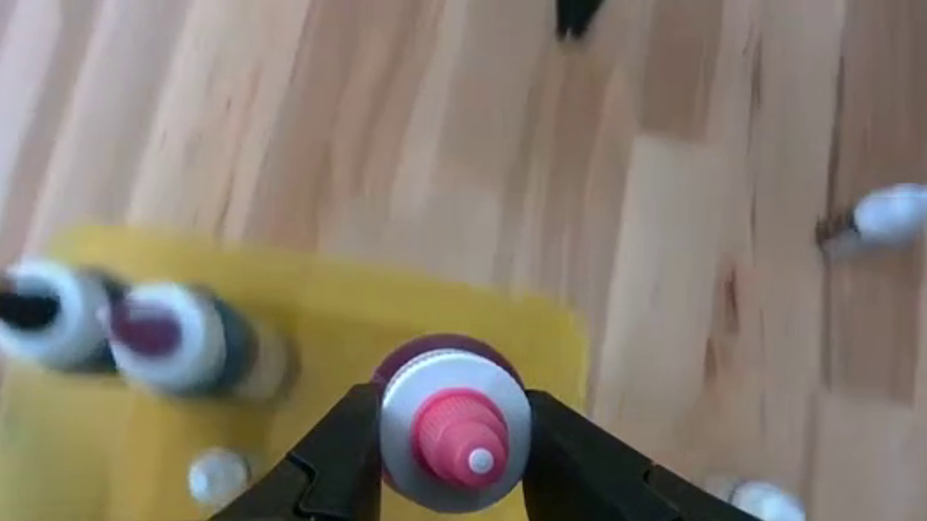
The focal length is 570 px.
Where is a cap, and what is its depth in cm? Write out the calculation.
Position in the image: (459, 437)
Edges: (460, 389), (460, 486)
Apparent span = 486 − 389 = 97 px
Real span ≈ 1.6 cm
Depth = focal length × real span / apparent span = 570 × 1.6 / 97 = 9.4 cm
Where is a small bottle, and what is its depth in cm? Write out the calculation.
Position in the image: (43, 300)
Edges: (28, 360), (41, 261)
Apparent span = √((41 − 28)² + (360 − 261)²) = 100 px
Real span ≈ 2.8 cm
Depth = focal length × real span / apparent span = 570 × 2.8 / 100 = 16.0 cm
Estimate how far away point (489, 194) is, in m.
0.259
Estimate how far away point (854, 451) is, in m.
0.234
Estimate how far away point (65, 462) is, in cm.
24.3
